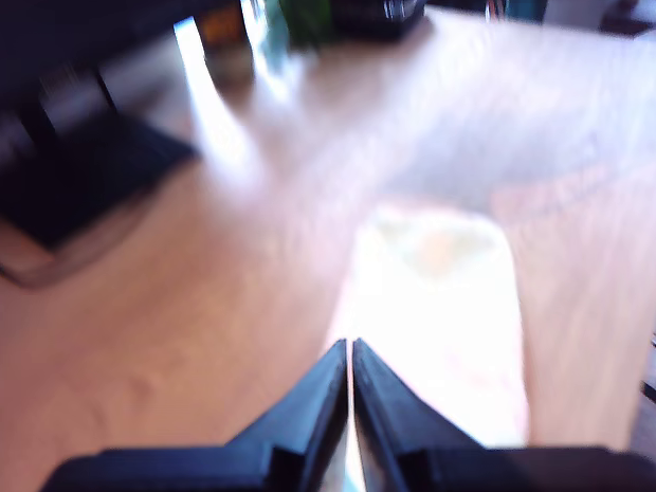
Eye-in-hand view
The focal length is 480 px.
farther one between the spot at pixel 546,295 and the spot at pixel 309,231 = the spot at pixel 309,231
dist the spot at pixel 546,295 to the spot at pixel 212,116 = 417 millimeters
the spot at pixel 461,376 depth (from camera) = 310 millimeters
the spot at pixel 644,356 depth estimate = 309 millimeters
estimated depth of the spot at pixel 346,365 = 115 millimeters
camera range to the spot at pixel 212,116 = 573 millimeters
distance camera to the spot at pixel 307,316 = 354 millimeters
